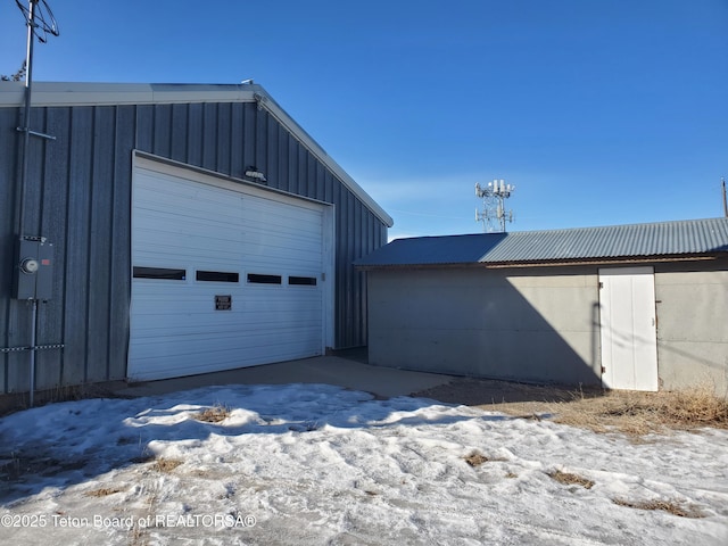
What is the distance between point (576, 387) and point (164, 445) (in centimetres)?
729

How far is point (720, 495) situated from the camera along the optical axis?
3979mm

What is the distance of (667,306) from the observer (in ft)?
29.0

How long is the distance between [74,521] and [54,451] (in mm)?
2038

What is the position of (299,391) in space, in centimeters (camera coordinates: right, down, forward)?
(-106, 196, 838)

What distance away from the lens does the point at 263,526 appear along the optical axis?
3.53 m

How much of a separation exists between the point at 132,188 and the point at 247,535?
22.9 ft

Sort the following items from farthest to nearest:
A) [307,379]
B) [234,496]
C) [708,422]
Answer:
[307,379] > [708,422] > [234,496]

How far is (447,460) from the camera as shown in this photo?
16.2 ft

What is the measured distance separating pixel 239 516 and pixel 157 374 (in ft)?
20.2

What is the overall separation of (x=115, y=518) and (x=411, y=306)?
27.8 ft

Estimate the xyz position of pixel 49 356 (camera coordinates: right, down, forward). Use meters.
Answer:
(-4.57, 1.22, 7.40)

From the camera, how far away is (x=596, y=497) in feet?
13.1

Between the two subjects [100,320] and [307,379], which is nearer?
[100,320]

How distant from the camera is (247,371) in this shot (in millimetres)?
10695

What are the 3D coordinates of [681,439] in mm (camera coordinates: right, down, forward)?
(3572, 1872, 5719)

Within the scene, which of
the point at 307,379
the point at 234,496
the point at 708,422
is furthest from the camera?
the point at 307,379

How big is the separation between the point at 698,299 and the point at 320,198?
8477mm

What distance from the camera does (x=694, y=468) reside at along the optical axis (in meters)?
4.70

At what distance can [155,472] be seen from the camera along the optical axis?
4543 millimetres

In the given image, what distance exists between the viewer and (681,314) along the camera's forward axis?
8.70m

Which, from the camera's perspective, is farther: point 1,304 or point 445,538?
point 1,304

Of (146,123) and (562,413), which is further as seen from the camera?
(146,123)
